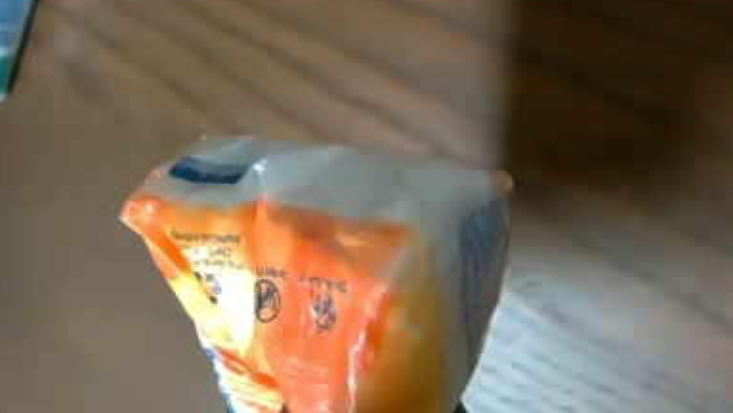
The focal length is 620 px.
Q1. Which lies at a shorter distance from the camera: the point at x=628, y=197 or the point at x=170, y=6?
A1. the point at x=628, y=197

Q2. Find which of the point at x=126, y=18 and the point at x=470, y=333 lies farther from the camera.
A2. the point at x=126, y=18

Q3. Determine whether the point at x=16, y=6 is positioned at a distance of less than 500 mm from the camera. Return a boolean.
A3. true

Q4. Roughly how far is the point at x=16, y=6 from the point at x=470, y=333 in the actual scene?
A4. 213 mm

